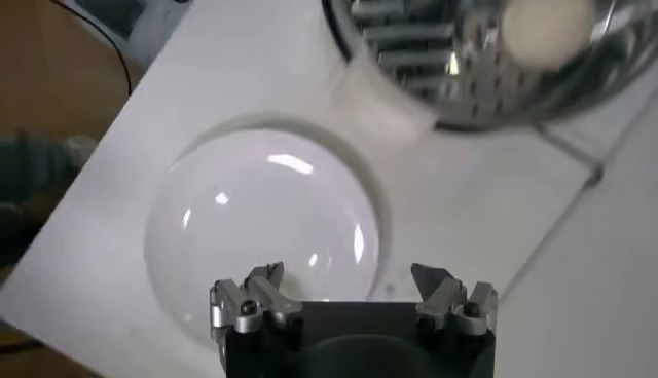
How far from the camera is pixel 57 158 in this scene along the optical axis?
1036mm

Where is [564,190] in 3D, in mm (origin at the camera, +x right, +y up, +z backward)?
(347, 0, -499)

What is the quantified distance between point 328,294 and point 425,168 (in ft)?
0.749

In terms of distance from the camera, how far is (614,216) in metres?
0.503

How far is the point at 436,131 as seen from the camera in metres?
0.477

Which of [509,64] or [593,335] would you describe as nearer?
[509,64]

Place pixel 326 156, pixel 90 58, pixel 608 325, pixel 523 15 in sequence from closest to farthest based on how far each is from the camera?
pixel 523 15 → pixel 326 156 → pixel 608 325 → pixel 90 58

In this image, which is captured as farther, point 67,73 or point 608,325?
point 67,73

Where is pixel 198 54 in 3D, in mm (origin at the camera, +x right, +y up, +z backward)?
(-177, 179, -442)

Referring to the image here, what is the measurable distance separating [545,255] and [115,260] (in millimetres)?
624

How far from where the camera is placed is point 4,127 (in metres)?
1.112

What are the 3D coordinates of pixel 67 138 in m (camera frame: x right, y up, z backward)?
(-0.901, 0.178, -1.131)

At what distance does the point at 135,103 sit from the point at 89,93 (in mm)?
892

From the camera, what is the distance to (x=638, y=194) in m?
0.499

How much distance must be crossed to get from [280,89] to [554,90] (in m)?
0.317

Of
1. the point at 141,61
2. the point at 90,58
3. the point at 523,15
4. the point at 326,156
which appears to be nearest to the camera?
the point at 523,15

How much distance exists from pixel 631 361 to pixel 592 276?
160mm

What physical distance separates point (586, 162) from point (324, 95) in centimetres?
40.1

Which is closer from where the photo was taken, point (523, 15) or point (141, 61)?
point (523, 15)

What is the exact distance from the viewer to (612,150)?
0.495m

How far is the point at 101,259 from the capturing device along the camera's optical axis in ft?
1.509

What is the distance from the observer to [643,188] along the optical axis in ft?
1.634

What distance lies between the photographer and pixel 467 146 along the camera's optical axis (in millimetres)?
483
